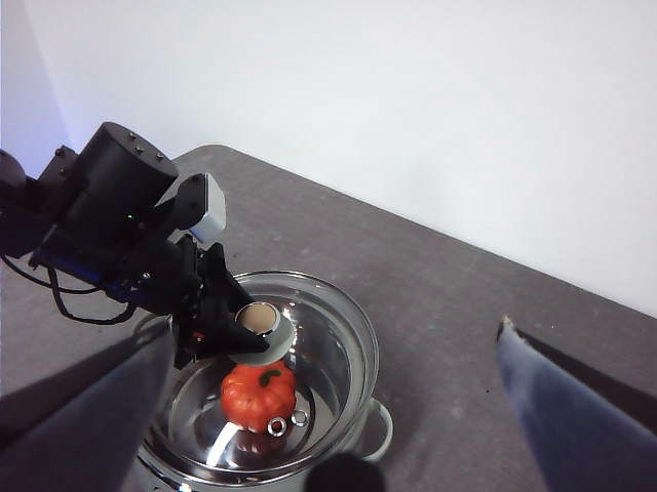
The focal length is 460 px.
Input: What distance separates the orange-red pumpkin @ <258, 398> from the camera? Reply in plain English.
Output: Maybe 48.4 cm.
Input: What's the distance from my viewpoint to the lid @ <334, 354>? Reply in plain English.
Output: Roughly 54.9 cm from the viewpoint.
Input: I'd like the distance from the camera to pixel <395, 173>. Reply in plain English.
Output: About 88.4 cm.
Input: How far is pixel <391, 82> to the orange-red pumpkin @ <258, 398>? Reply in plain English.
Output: My estimate is 55.9 cm.
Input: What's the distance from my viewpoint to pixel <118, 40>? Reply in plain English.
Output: 110.3 cm from the camera.
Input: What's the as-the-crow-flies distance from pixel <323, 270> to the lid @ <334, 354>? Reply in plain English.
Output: I get 25.6 cm.
